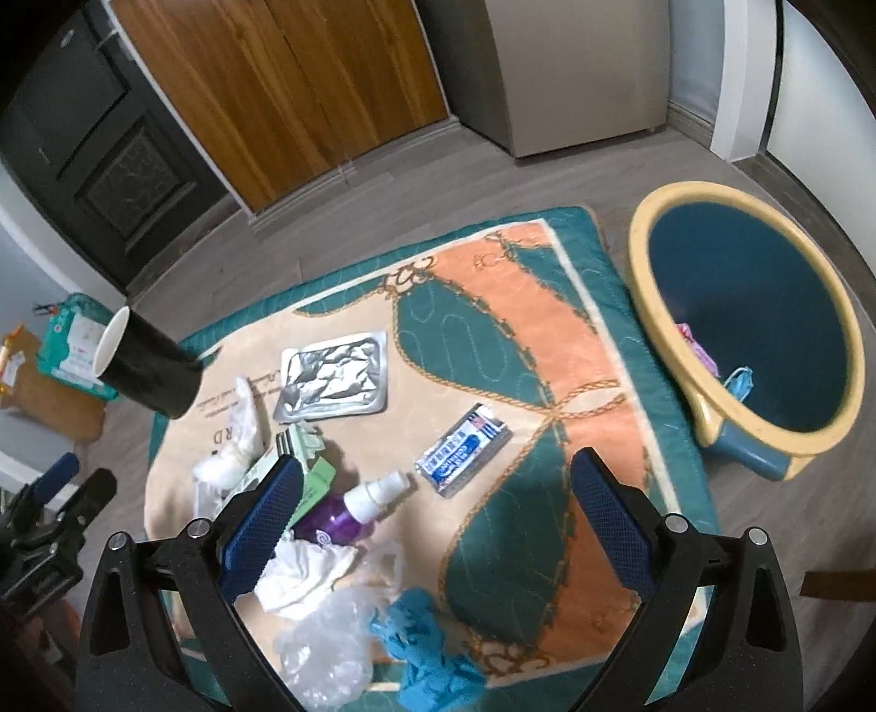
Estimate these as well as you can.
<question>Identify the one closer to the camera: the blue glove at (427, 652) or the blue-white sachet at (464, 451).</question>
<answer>The blue glove</answer>
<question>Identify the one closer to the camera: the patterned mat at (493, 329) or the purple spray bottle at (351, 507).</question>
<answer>The purple spray bottle</answer>
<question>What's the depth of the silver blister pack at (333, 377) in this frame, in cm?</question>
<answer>25 cm</answer>
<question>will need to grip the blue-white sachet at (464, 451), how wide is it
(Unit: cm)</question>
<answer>3 cm</answer>
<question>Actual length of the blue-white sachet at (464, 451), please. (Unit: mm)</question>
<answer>56 mm</answer>
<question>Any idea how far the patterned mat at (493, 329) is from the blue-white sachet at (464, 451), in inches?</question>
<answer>4 in</answer>
